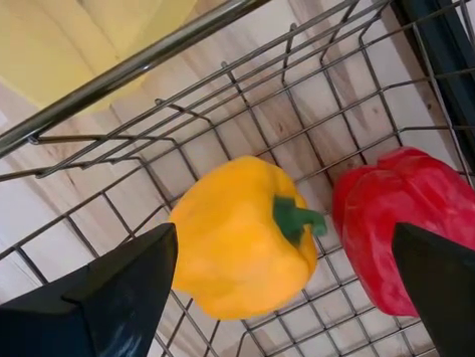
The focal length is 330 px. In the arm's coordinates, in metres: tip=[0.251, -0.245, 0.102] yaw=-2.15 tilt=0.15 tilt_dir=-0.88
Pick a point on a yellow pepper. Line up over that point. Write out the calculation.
Yellow pepper: at (242, 236)
Spot straight below the gripper: (276, 209)
Error right in the image ≈ -0.015 m
Error up in the image ≈ -0.010 m
Image right, in the arm's axes = (cos(yaw), sin(yaw)) = (cos(-2.15), sin(-2.15)) = (-0.547, -0.837)
Image up, in the arm's axes = (-sin(yaw), cos(yaw)) = (0.837, -0.547)
Move = error right * image right + error up * image up = -0.015 * (-0.547, -0.837) + (-0.010) * (0.837, -0.547) = (0.000, 0.018) m
New position = tip + move = (0.251, -0.245) + (0.000, 0.018) = (0.251, -0.227) m
Distance to move = sqrt(0.000^2 + 0.018^2) = 0.018 m
Lined up before moving (within 0.02 m)? 0.018 < 0.02, so yes
